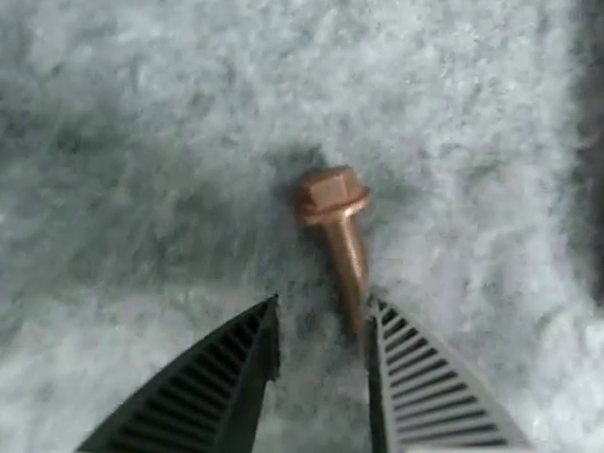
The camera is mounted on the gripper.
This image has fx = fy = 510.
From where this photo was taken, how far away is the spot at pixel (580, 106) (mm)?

159 mm

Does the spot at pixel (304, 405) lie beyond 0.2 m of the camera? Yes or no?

No

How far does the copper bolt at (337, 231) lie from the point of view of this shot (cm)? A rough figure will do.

13 cm

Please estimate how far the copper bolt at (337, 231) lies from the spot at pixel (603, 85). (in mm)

97 mm

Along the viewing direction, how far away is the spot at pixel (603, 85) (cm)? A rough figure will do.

16 cm

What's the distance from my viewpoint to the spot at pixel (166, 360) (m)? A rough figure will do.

0.14 m

